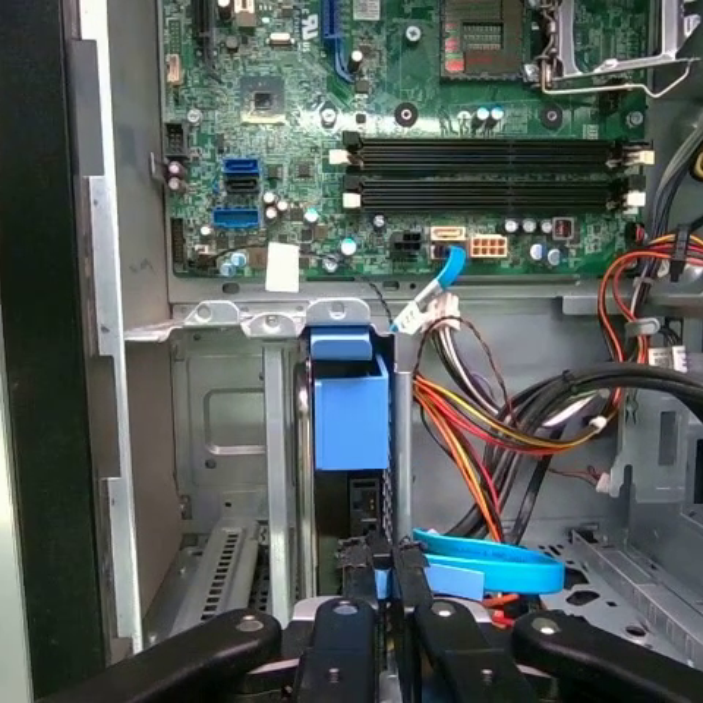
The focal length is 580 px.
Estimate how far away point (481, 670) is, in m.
0.088
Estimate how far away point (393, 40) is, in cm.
28.9
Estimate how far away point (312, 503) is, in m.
0.171
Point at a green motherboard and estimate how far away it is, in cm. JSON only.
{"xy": [361, 132], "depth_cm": 29.1}
